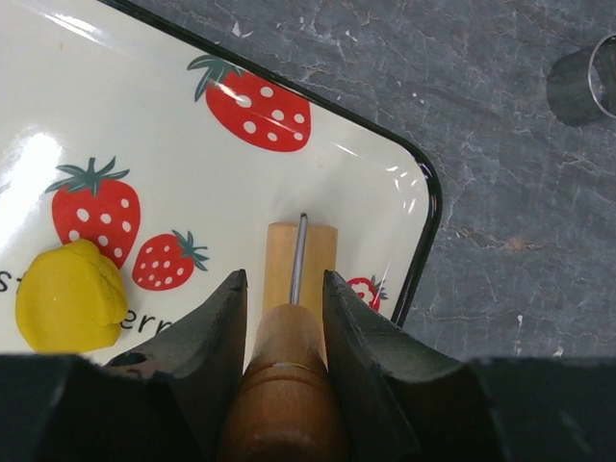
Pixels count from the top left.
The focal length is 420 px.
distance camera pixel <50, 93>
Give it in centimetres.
21.8 centimetres.
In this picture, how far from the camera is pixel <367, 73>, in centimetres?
27.7 centimetres.
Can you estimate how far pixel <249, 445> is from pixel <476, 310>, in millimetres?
265 millimetres.
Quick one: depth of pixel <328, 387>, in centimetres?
10.2 centimetres.
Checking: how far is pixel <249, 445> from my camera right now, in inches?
3.2 inches.
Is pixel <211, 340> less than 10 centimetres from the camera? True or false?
True.
